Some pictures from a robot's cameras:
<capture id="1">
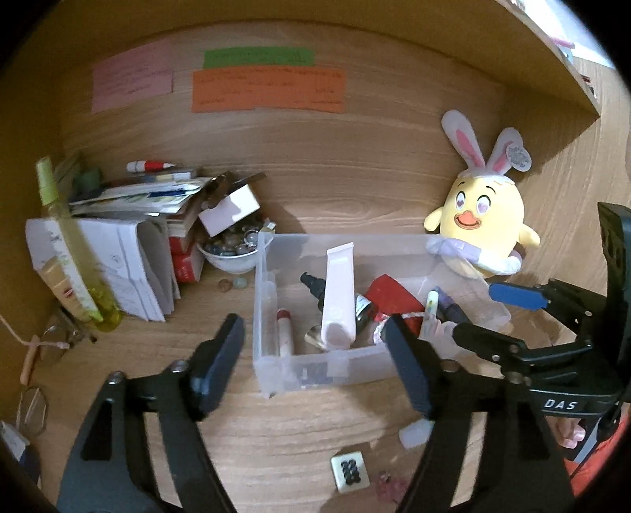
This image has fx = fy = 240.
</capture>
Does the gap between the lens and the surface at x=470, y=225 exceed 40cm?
no
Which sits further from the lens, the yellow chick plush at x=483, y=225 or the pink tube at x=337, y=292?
yellow chick plush
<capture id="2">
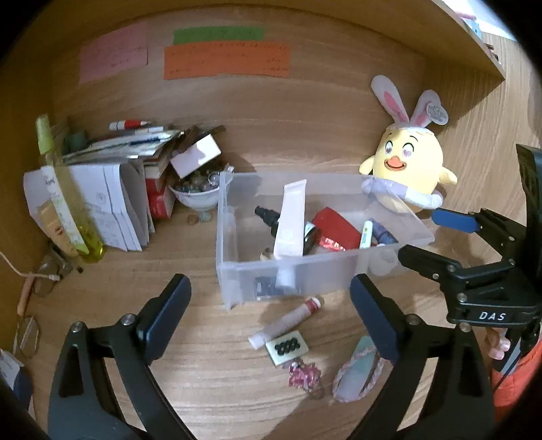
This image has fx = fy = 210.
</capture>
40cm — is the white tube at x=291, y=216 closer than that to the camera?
yes
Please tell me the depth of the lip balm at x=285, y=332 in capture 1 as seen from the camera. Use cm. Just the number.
23.9
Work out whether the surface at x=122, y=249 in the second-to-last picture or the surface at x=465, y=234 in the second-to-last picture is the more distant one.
surface at x=465, y=234 in the second-to-last picture
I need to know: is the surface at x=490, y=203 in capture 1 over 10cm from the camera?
yes
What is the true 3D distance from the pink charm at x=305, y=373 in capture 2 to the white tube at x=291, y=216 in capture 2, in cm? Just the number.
17.8
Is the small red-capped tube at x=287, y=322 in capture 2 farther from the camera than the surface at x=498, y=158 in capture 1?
no
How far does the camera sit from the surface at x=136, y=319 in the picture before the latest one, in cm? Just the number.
23.9
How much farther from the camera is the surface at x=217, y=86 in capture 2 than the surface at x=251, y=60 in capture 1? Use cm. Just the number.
5.3
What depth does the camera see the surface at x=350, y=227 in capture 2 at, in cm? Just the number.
29.3
